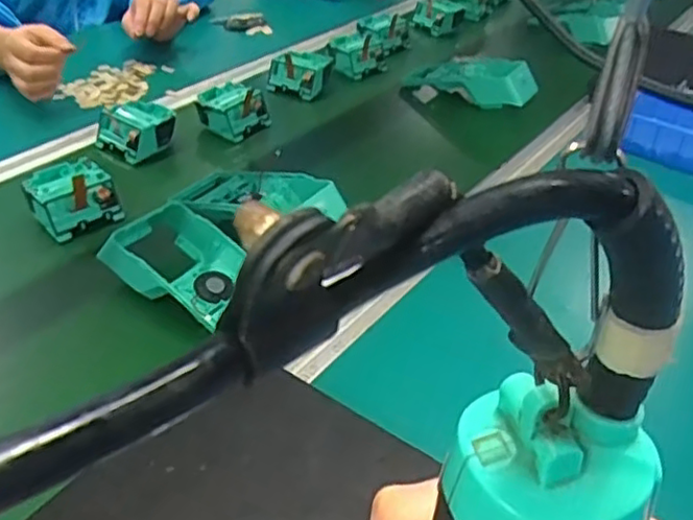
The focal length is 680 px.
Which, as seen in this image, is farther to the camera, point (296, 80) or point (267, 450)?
point (296, 80)

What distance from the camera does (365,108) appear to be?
0.94m

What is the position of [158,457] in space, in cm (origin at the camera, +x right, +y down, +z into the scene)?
(-11.8, 12.4, 43.1)

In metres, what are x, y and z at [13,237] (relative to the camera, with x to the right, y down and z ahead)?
(-0.323, -0.022, 0.663)

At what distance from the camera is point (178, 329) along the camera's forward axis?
0.58 meters

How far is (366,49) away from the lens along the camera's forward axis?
101.9cm

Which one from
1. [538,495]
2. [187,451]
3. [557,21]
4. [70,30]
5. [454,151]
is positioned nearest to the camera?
[538,495]

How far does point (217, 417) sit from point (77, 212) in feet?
1.06

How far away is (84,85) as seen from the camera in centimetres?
93.7

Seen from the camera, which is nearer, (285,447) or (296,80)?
(285,447)

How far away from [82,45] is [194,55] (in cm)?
22.7

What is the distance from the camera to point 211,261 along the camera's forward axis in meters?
0.62

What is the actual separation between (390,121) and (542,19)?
58.3 centimetres

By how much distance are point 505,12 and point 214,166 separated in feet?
2.53

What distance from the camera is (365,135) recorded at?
0.94 meters

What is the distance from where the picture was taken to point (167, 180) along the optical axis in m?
0.82

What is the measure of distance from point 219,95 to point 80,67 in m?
0.42

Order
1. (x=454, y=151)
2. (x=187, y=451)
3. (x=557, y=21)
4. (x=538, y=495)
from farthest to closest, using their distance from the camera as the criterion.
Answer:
(x=557, y=21) > (x=454, y=151) > (x=187, y=451) > (x=538, y=495)

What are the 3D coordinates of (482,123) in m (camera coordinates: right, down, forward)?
(0.189, -0.189, 0.948)

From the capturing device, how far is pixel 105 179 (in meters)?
0.69

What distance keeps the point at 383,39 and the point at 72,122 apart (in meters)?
0.50

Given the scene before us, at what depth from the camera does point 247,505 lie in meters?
0.42

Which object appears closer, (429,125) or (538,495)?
(538,495)
